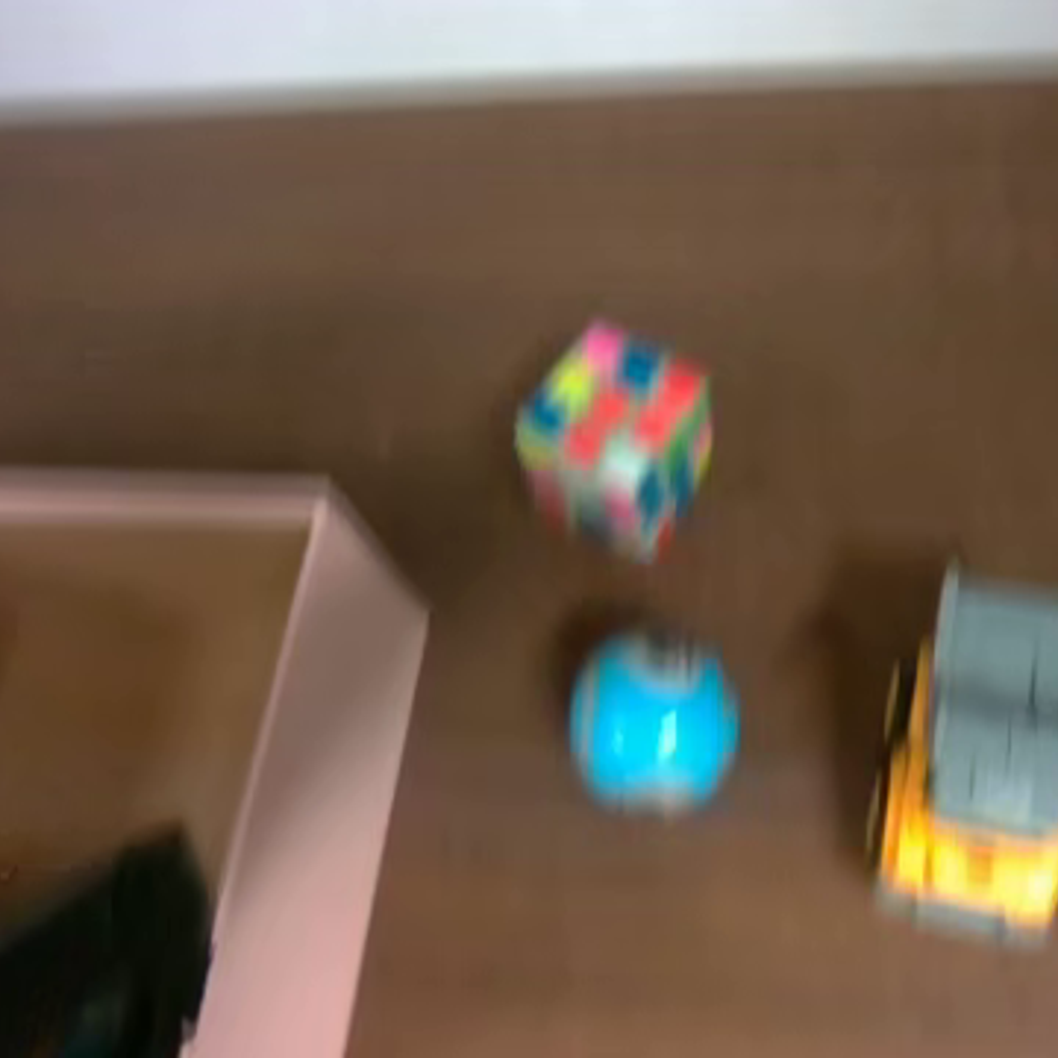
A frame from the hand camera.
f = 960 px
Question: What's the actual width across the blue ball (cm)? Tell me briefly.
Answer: The width across the blue ball works out to 5.4 centimeters.

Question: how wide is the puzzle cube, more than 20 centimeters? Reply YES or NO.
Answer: NO

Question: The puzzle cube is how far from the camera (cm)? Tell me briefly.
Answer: Measured from the camera, the puzzle cube is 35.5 centimeters away.

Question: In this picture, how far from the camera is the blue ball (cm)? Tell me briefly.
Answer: Seen from the camera, the blue ball lies at a depth of 31.0 centimeters.

